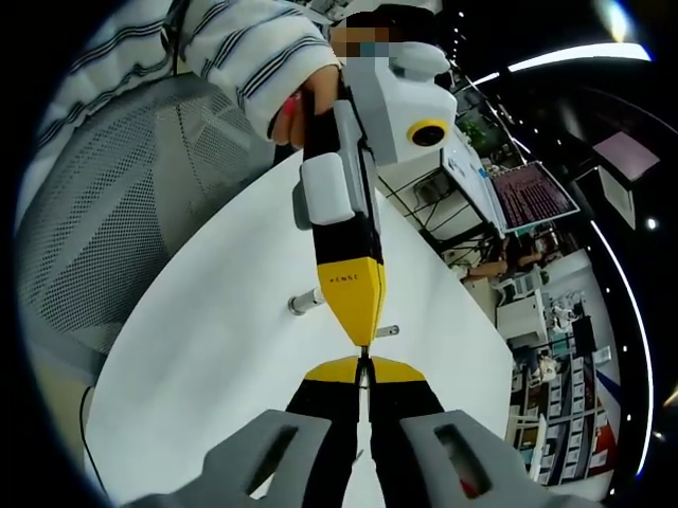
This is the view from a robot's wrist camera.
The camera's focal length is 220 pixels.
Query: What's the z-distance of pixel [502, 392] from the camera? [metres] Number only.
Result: 0.623
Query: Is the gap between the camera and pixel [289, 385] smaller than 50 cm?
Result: Yep
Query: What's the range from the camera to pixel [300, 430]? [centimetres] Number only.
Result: 4.9
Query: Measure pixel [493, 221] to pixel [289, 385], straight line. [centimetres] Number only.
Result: 54.3
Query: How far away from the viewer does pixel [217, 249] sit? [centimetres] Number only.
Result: 24.0
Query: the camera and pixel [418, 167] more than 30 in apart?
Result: Yep
